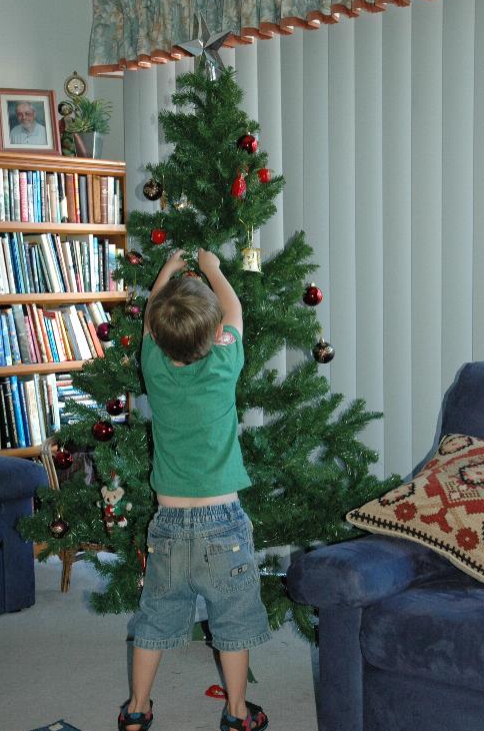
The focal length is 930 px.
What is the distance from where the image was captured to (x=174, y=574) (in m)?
2.27

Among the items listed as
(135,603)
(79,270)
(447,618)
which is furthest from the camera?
(79,270)

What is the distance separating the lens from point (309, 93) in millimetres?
3648

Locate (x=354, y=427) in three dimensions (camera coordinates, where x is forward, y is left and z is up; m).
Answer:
(2.84, -0.34, -0.19)

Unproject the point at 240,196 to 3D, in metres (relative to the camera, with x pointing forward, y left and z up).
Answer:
(2.66, 0.00, 0.48)

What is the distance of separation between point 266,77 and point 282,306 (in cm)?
140

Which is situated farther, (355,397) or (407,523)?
(355,397)

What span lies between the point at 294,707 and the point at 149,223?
1.45 m

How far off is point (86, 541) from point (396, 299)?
144 cm

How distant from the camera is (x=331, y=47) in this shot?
3.56m

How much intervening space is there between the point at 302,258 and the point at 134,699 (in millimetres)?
1320

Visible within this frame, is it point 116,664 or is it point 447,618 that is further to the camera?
point 116,664

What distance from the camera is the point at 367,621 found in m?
2.11

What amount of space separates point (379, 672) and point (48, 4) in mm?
3831

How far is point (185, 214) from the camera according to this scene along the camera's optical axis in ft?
8.97

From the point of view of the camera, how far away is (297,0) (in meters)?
3.45

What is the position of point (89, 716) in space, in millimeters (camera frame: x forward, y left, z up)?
(2507, 414, -952)

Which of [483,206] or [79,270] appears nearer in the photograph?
[483,206]

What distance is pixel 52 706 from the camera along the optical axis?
257cm

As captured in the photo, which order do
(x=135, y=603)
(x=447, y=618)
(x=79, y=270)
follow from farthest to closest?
(x=79, y=270), (x=135, y=603), (x=447, y=618)

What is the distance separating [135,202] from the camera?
4208mm

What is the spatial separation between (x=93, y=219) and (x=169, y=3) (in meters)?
1.09

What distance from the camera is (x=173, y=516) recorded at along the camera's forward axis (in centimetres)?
229
